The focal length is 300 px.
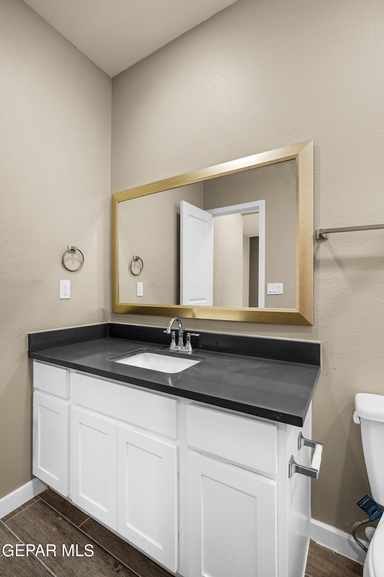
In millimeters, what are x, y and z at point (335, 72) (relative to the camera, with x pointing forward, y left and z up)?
(1306, -628, 942)

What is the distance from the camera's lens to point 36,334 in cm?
165

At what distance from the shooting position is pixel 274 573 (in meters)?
0.89

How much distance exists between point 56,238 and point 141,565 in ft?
5.41

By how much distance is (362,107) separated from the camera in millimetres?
1249

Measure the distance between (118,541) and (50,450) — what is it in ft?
1.78

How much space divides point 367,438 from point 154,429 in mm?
797

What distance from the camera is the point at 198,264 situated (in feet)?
5.57

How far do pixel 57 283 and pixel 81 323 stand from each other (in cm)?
31

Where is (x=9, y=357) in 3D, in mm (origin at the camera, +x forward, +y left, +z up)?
(1559, 950, -361)

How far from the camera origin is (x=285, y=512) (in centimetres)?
87

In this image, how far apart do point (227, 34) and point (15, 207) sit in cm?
146

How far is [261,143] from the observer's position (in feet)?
4.92

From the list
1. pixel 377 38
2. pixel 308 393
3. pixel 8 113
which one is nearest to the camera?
pixel 308 393

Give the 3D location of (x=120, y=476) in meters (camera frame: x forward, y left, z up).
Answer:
(1.24, 0.29, -0.78)

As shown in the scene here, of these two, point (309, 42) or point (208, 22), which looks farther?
point (208, 22)

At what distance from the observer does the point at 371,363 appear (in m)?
1.24

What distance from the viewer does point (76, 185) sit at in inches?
74.4

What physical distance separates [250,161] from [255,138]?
0.13m

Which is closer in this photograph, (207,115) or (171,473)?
(171,473)

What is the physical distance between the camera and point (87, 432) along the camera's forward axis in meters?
1.37

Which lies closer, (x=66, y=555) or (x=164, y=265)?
(x=66, y=555)

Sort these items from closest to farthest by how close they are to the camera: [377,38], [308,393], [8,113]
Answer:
[308,393]
[377,38]
[8,113]
